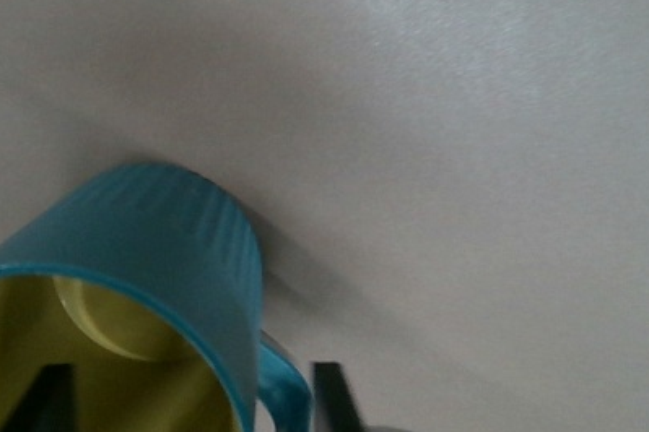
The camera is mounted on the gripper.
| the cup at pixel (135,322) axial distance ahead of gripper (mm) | 51 |
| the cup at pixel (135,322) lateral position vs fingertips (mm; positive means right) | -22 |
